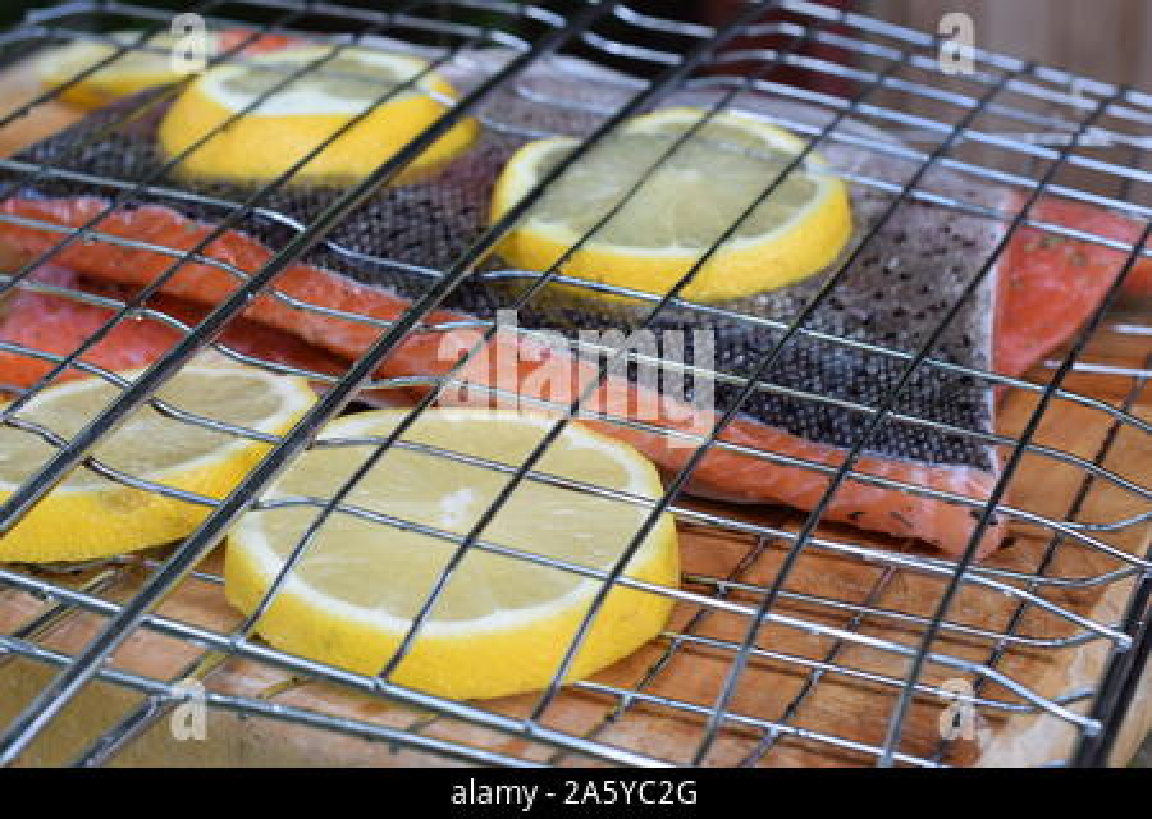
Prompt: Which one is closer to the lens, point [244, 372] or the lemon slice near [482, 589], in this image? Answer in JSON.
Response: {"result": "lemon slice near [482, 589]"}

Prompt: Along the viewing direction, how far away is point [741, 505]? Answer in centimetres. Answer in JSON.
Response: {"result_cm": 39.3}

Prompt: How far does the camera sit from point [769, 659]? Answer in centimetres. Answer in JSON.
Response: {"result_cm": 34.8}

